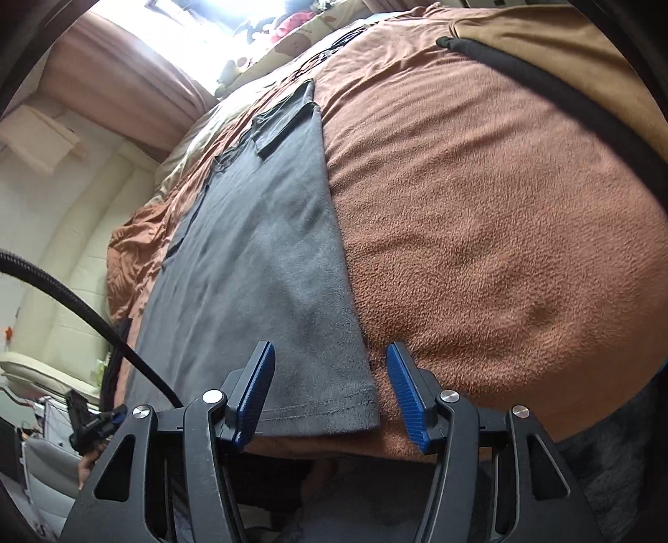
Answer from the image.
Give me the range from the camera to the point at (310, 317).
15.8 cm
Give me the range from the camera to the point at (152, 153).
136.5 cm
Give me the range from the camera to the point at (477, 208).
12.5 cm
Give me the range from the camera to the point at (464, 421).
6.5 cm
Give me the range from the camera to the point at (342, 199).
19.5 cm
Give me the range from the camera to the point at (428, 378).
8.9 cm
